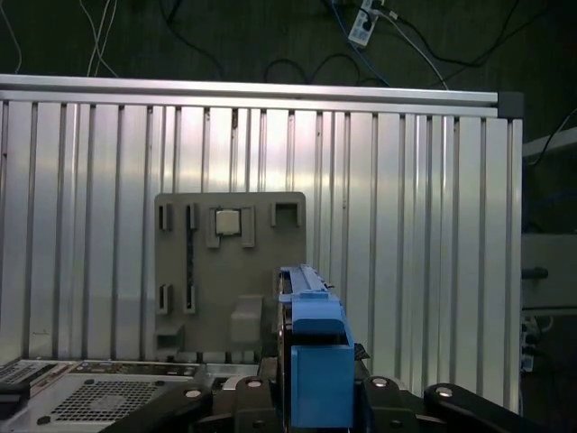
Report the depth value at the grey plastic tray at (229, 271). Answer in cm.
Approximately 49.1 cm.

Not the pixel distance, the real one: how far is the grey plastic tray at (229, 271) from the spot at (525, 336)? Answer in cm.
Approximately 132.9 cm.

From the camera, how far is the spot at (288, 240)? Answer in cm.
Approximately 49.4 cm.

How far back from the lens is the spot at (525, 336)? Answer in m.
Approximately 1.323 m.

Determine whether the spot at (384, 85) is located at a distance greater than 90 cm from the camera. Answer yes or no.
Yes.

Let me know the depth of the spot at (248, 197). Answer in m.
Approximately 0.494 m.

